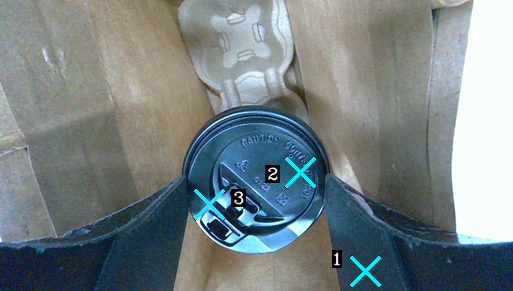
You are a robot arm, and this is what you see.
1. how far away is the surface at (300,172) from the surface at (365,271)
6.6 cm
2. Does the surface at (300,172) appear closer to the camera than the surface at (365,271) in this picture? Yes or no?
No
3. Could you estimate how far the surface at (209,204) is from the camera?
14.5 cm
